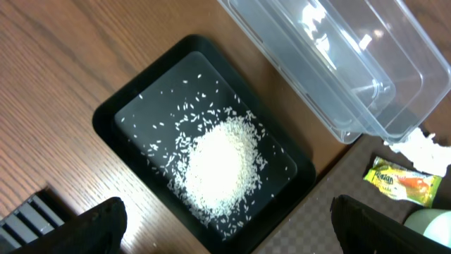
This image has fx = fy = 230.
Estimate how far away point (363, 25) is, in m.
0.34
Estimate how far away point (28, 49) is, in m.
0.31
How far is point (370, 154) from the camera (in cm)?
37.9
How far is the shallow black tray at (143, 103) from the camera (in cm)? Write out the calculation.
Actual size ≈ 29.1 cm
Edge pixels: (140, 73), (280, 221)
Size in pixels = √((280 - 140)² + (221 - 73)²) = 204 px
Distance from the camera = focal length · actual size / size in pixels = 230 · 29.1 / 204 = 32.8 cm
